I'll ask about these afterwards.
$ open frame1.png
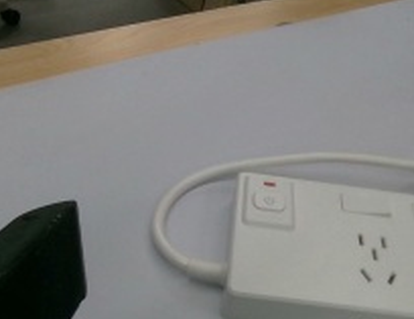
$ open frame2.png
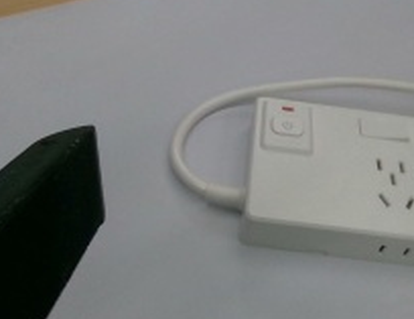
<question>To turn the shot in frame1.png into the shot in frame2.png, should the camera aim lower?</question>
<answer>Yes.</answer>
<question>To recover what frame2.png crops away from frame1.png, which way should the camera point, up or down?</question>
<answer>Up.</answer>
